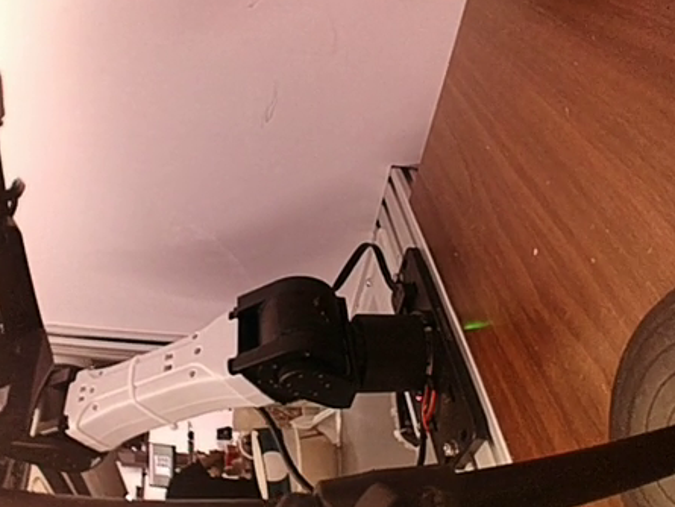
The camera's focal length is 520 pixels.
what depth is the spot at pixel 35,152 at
The depth is 19.5 in.

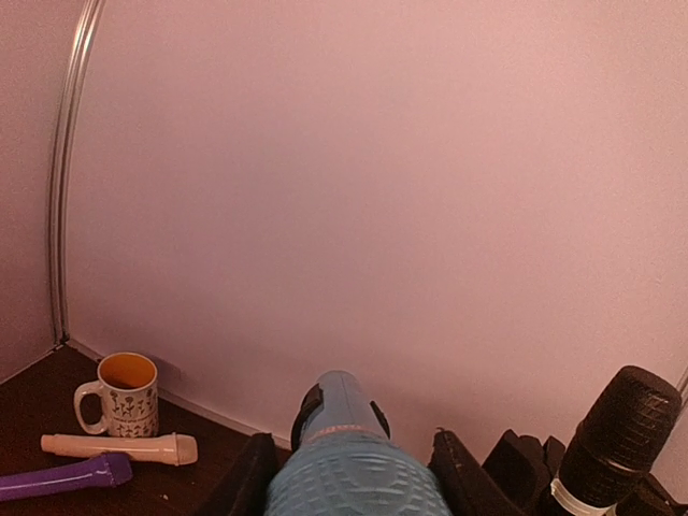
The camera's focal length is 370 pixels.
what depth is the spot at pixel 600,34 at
The depth is 13.8 in.

